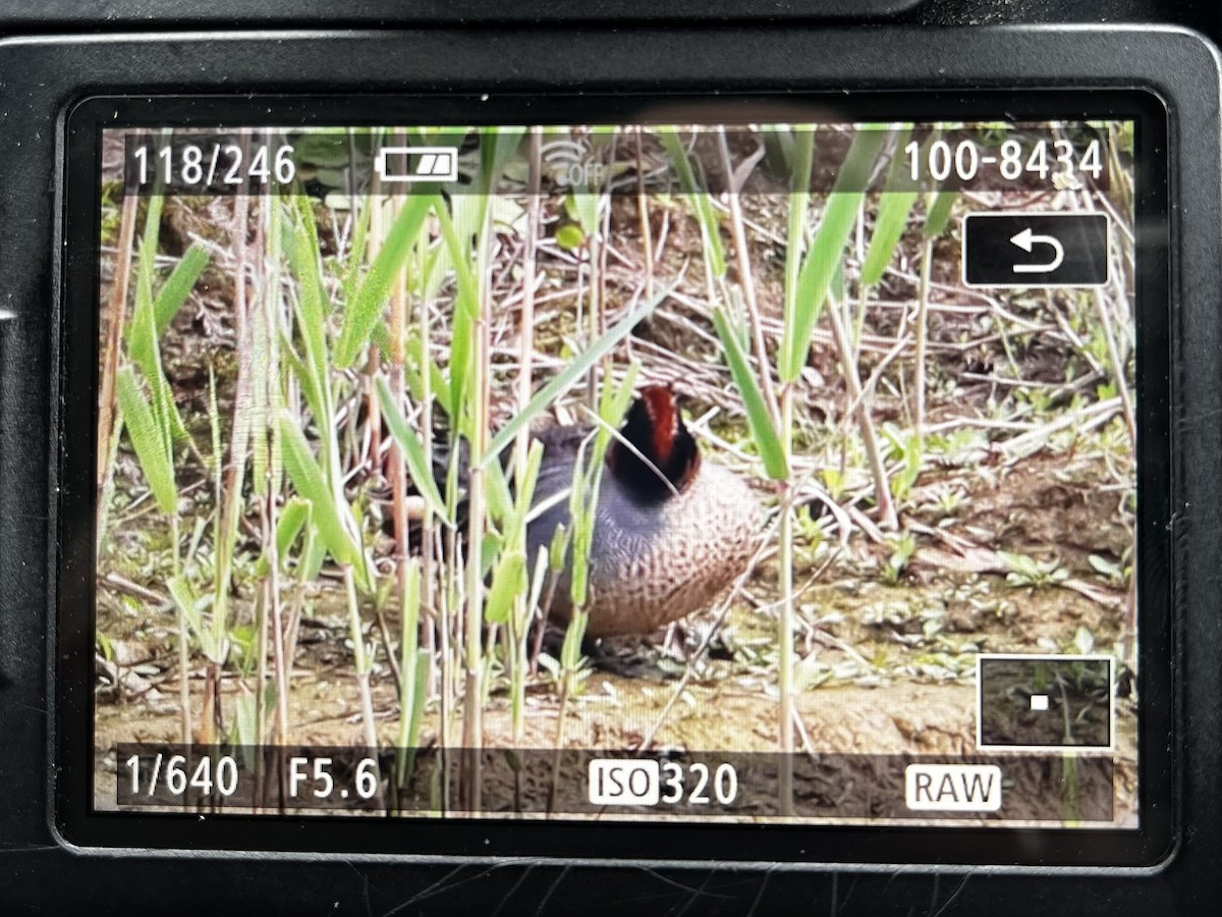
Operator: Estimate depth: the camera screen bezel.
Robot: about 0.096 m
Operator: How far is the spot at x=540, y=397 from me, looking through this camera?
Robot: about 0.096 m
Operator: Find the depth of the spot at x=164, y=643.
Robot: about 0.097 m
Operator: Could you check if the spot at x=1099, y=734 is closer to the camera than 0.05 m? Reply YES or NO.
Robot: NO
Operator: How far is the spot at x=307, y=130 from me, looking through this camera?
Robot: about 0.097 m
